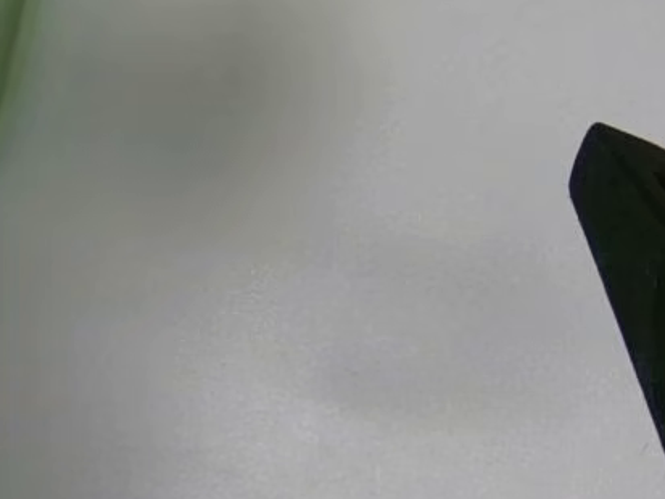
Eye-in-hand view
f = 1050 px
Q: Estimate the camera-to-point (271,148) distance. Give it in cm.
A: Looks like 23.7 centimeters.
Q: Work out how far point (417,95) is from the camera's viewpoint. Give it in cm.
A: 24.3 centimeters or so.
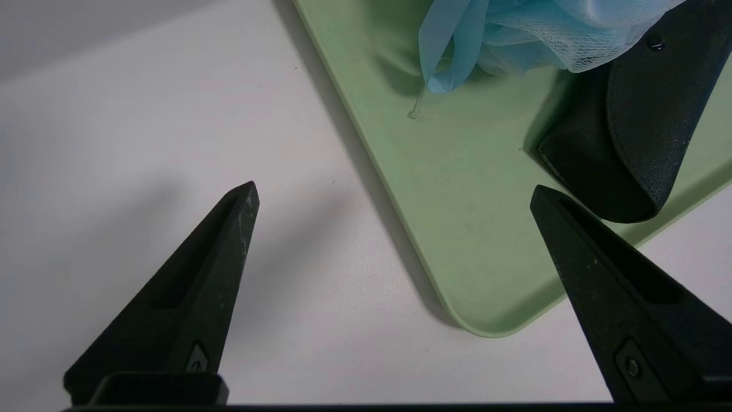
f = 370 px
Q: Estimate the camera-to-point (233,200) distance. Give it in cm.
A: Looks like 10.7 centimeters.
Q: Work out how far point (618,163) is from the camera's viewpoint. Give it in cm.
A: 19.9 centimeters or so.
